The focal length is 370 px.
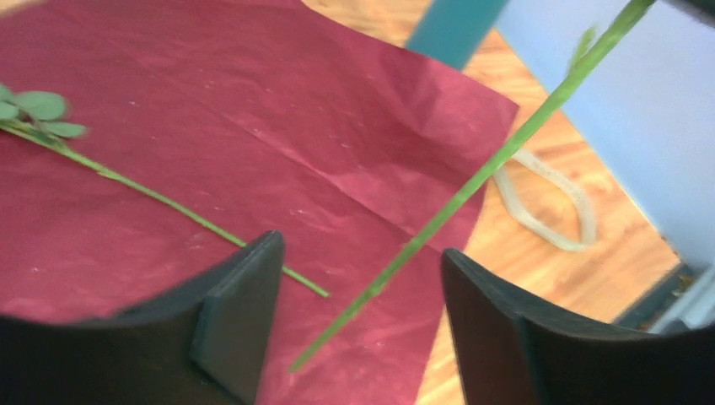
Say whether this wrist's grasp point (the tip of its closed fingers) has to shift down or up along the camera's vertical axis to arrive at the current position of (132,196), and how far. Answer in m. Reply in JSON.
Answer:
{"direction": "up", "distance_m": 0.028}

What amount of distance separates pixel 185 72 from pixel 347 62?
0.222m

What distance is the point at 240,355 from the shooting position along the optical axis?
0.309 ft

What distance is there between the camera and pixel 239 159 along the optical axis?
1.275ft

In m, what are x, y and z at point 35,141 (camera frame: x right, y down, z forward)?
(-0.284, -0.056, 0.311)

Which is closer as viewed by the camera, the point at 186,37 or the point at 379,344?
the point at 379,344

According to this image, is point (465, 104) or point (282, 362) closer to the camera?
point (282, 362)

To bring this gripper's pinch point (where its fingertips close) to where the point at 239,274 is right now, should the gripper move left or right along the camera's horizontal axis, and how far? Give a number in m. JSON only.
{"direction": "left", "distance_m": 0.035}

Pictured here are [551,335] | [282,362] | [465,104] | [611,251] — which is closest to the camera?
[551,335]

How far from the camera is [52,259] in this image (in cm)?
27.9

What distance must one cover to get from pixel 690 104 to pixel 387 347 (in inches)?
26.22

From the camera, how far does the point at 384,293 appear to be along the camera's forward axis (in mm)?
372

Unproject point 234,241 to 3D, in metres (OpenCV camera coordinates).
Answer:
(-0.121, 0.033, 0.341)

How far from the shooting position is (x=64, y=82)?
0.356m

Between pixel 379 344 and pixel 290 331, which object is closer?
pixel 290 331

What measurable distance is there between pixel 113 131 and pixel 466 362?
0.386m

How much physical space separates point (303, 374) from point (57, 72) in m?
0.378

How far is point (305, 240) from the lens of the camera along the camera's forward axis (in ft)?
1.210

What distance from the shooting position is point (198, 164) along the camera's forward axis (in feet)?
1.207

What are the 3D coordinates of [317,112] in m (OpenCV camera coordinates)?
(-0.059, -0.118, 0.460)

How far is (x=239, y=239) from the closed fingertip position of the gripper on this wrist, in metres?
0.230

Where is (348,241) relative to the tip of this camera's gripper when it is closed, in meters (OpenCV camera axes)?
(-0.016, 0.019, 0.238)

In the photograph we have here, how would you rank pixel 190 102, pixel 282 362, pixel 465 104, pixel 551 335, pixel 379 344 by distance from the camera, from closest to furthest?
pixel 551 335 < pixel 282 362 < pixel 379 344 < pixel 190 102 < pixel 465 104

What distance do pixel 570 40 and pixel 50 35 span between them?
0.850 m

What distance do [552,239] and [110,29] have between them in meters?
0.609

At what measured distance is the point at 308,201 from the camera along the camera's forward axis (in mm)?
393

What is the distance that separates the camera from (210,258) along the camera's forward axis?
327mm
